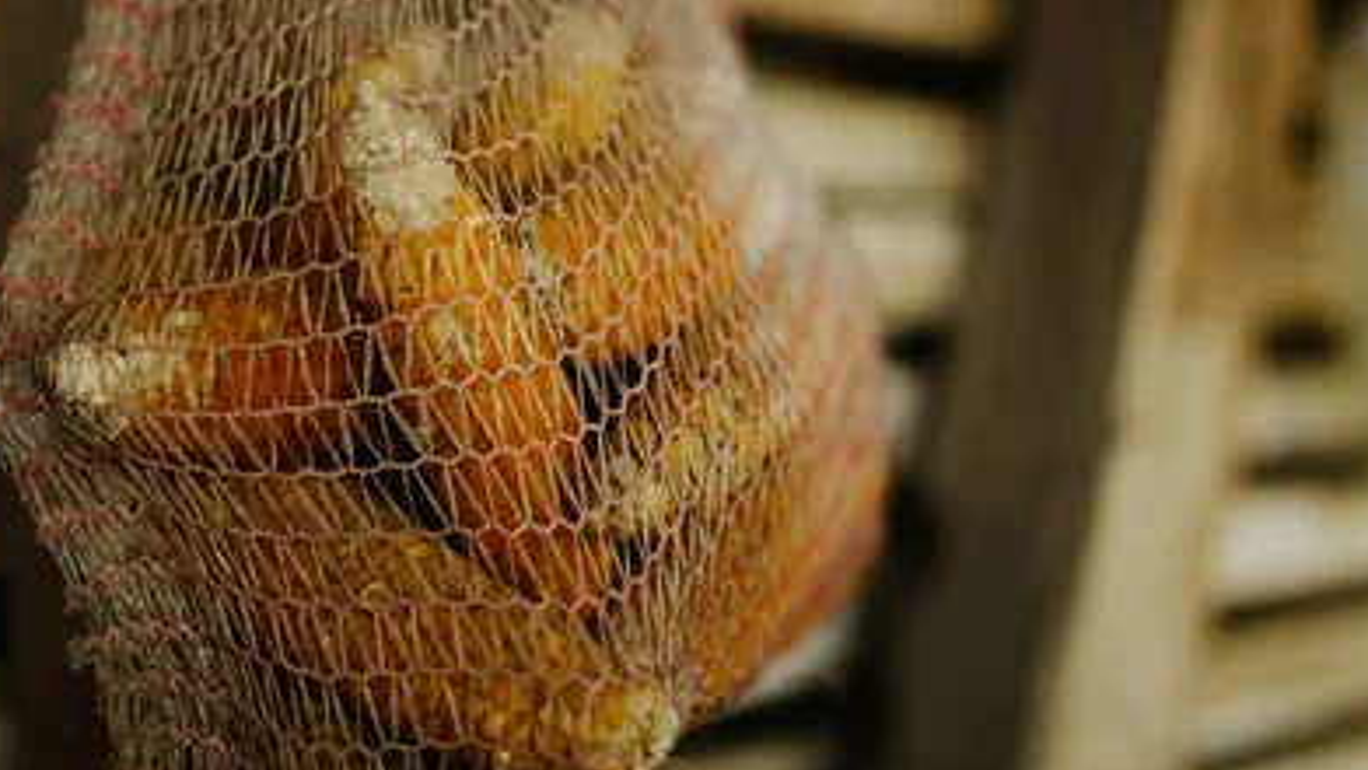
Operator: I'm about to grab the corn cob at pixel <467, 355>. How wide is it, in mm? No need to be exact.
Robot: 38 millimeters
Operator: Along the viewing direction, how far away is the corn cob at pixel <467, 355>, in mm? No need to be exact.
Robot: 364 millimeters
